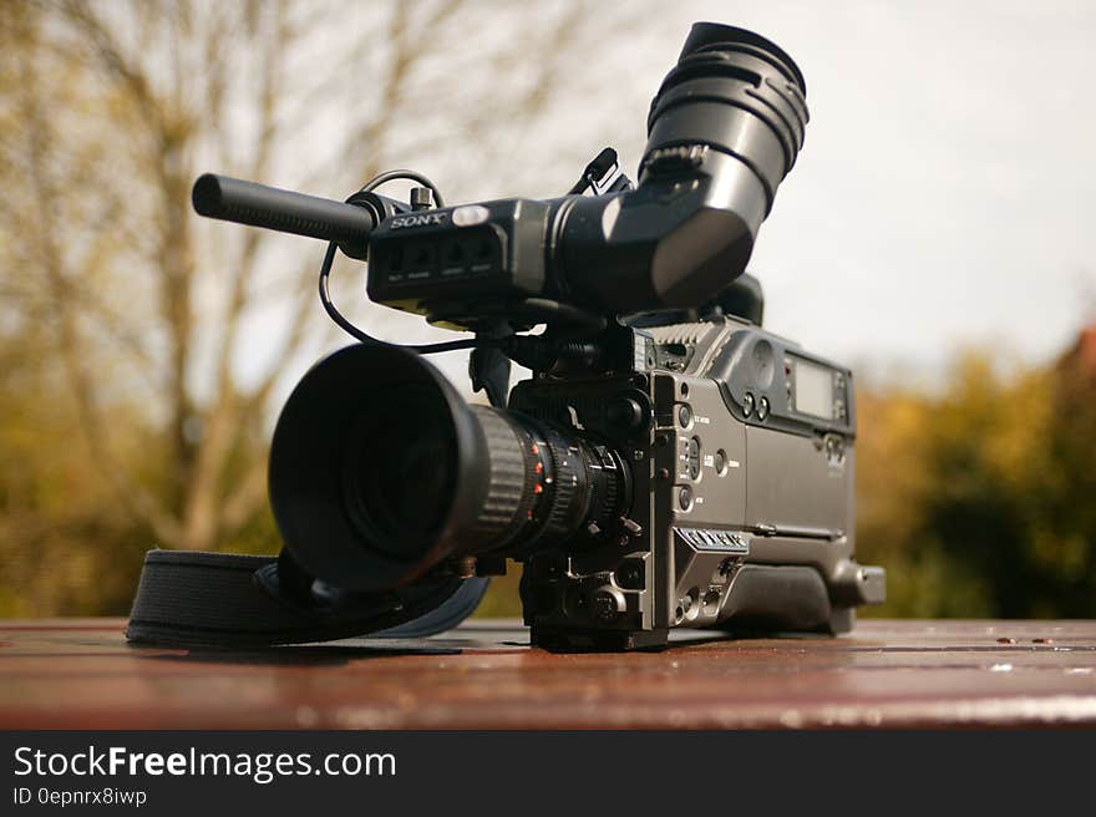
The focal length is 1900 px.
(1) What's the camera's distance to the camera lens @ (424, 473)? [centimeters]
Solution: 102.1 cm.
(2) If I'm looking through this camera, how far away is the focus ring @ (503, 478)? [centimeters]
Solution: 98.5 cm.
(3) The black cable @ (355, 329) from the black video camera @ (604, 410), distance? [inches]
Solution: 6.1 in.
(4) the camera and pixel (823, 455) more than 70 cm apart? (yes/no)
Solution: Yes.
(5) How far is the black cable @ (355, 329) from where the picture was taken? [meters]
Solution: 1.105 m.
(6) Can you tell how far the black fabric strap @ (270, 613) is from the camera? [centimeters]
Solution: 109.9 cm.
